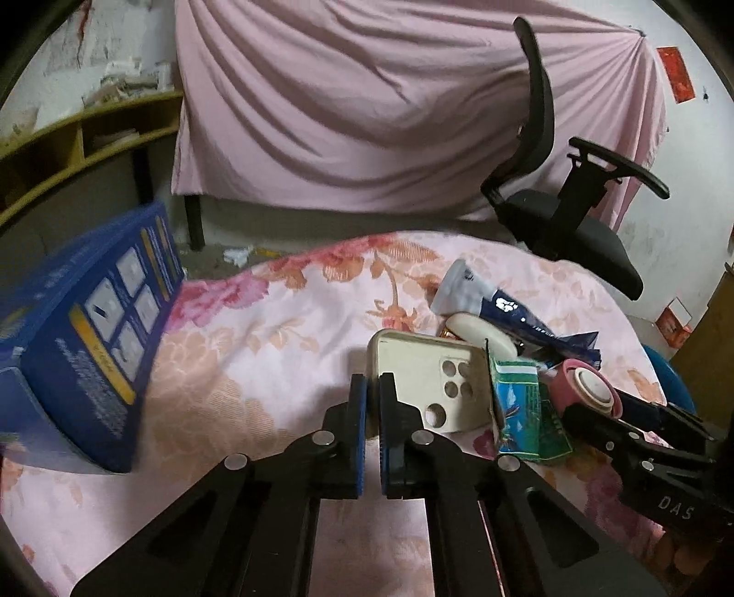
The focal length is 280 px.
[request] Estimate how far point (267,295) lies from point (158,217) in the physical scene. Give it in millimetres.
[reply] Looks like 107 millimetres.
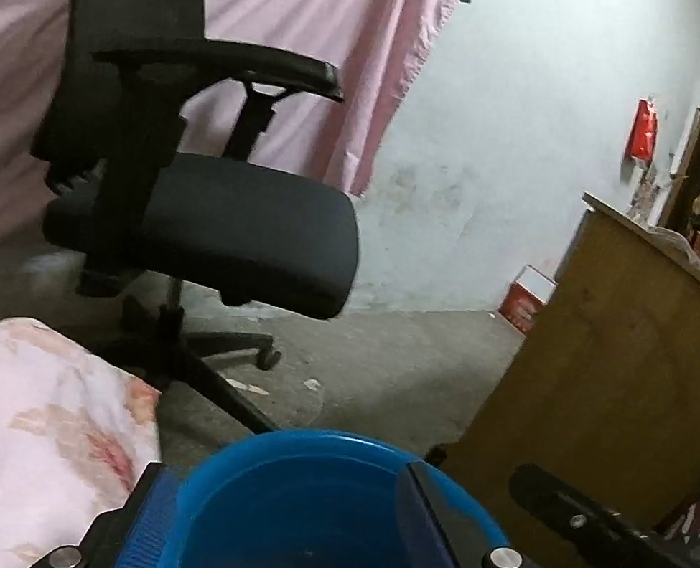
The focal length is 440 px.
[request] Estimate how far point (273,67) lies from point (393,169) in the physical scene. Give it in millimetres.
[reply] Looks like 1051 millimetres.
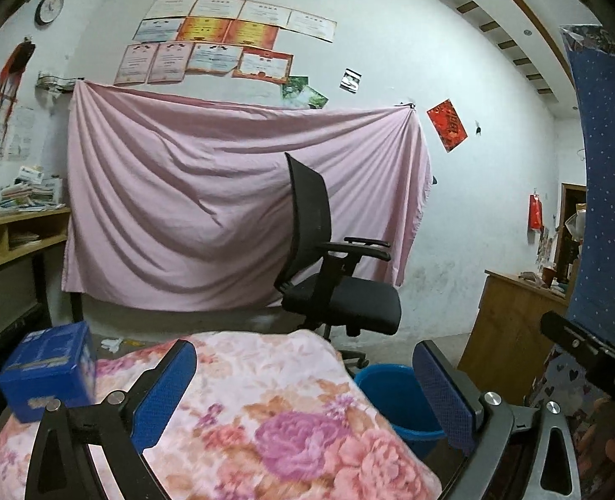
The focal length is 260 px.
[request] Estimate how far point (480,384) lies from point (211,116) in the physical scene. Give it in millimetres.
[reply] Looks like 1578 millimetres.
